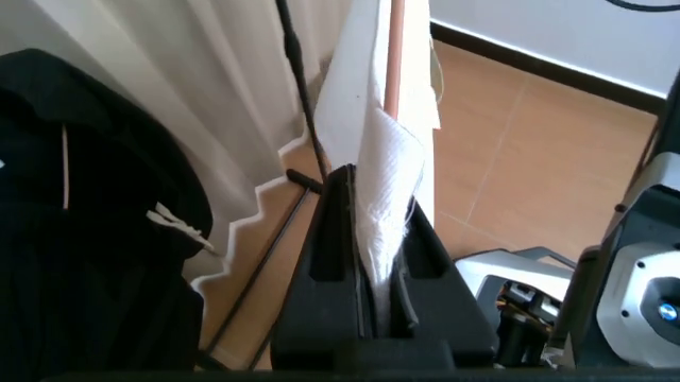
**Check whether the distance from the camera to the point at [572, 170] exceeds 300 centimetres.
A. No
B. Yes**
A

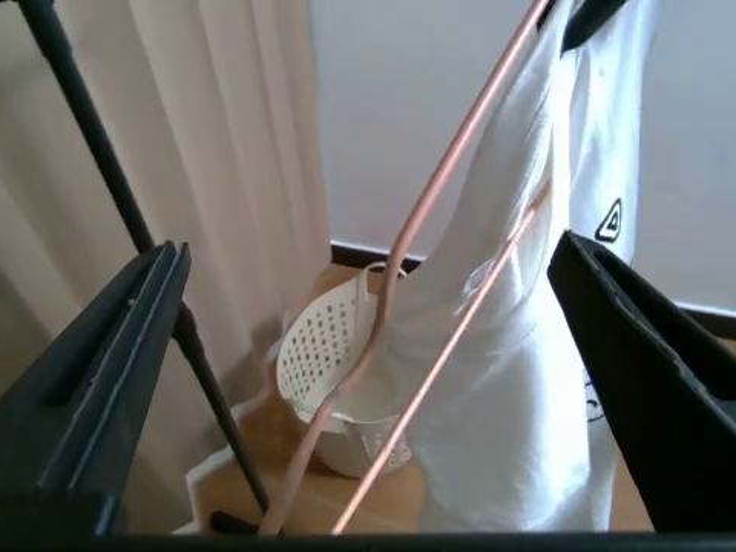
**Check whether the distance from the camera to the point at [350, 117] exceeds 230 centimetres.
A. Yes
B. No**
B

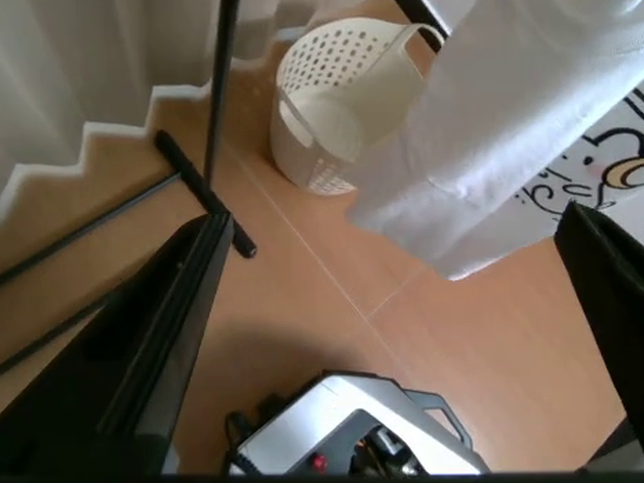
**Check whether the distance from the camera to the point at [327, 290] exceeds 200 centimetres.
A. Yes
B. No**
B

